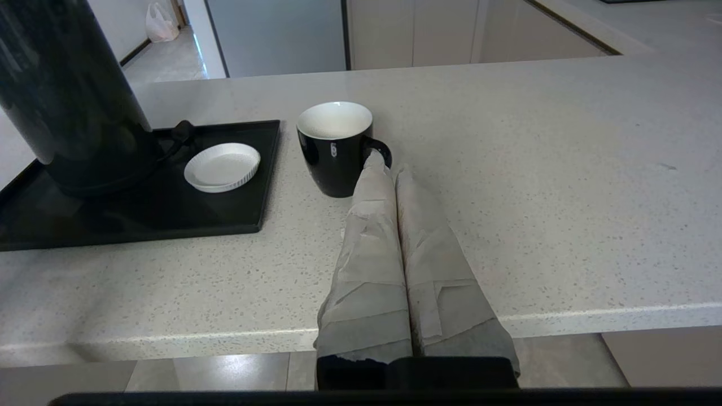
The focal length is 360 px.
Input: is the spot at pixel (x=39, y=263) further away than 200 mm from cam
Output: Yes.
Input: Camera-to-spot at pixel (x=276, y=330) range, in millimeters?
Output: 302 mm.
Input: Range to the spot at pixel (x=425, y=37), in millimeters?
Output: 1662 mm.
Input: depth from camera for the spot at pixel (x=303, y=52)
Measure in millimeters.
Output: 1607 mm.
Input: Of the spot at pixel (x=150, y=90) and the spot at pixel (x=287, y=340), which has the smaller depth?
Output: The spot at pixel (x=287, y=340).
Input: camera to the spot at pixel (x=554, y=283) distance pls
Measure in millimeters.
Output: 327 mm.
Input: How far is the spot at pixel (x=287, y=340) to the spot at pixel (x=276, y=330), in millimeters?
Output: 13 mm.
